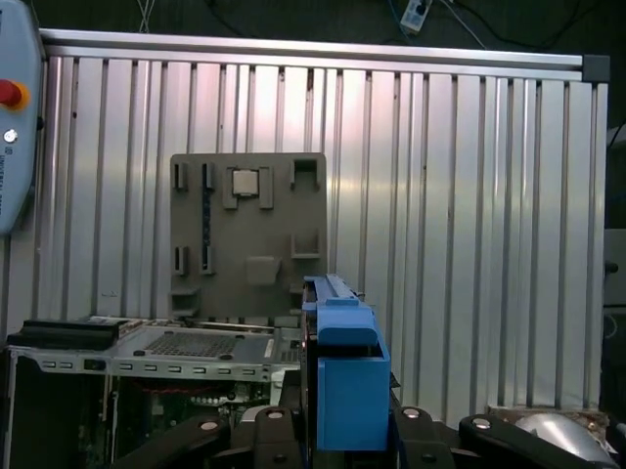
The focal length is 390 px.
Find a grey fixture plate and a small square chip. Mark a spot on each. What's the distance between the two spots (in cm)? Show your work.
Grey fixture plate: pixel (248, 234), depth ≈ 51.6 cm
Small square chip: pixel (245, 184), depth ≈ 50.8 cm
Difference across the image ≈ 6.7 cm
Depth difference = 51.6 - 50.8 = 0.8 cm
Total distance = √(difference across the image² + depth difference²) = √(6.7² + 0.8²) = 6.7 cm
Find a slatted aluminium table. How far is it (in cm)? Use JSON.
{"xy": [470, 195], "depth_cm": 53.3}
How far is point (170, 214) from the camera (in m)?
0.516
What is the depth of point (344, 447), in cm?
11.1
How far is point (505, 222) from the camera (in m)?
0.536
